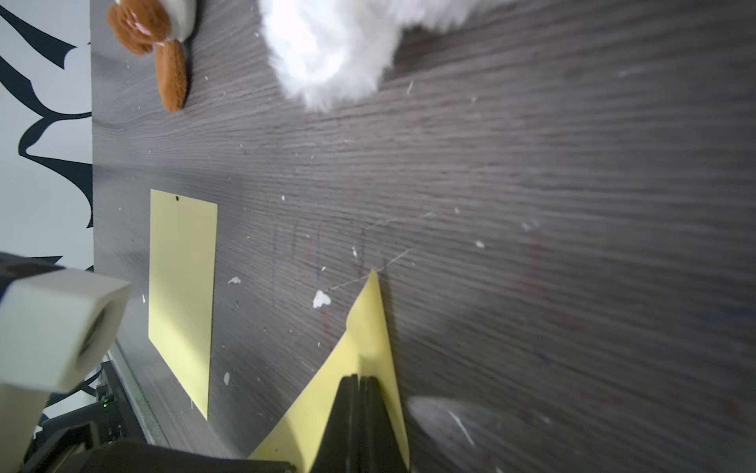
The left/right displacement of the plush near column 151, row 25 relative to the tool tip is 13.3 cm left.
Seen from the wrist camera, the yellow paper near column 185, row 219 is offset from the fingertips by 14.2 cm left.
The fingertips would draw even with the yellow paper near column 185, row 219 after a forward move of 12.5 cm.
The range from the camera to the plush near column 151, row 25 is 16.0 cm.
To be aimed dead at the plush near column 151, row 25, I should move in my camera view up.
